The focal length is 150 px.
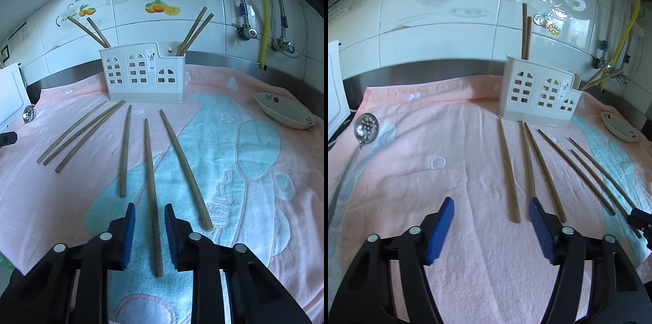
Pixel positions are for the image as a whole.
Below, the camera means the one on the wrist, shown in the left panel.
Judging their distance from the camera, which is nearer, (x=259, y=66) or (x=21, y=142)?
(x=21, y=142)

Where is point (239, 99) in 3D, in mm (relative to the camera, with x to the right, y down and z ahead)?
(211, -168, 354)

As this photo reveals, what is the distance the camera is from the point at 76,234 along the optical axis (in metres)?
0.117

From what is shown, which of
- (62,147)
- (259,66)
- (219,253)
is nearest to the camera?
(219,253)

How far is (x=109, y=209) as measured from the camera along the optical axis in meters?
0.140

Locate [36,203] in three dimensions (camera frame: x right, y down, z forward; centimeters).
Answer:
(-15.7, 5.1, 13.9)

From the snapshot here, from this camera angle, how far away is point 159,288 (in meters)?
0.086

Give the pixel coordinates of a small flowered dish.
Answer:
(283,112)

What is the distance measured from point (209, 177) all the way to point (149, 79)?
0.821 feet

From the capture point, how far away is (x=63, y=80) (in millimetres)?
435

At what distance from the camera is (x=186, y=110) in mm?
299

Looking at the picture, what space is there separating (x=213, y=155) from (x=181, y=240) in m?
0.142

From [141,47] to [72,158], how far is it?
0.833ft

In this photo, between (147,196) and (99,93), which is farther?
(99,93)

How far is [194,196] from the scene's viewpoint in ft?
0.490

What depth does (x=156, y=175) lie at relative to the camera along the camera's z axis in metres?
0.172

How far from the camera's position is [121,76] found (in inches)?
12.08

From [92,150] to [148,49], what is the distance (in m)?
0.231
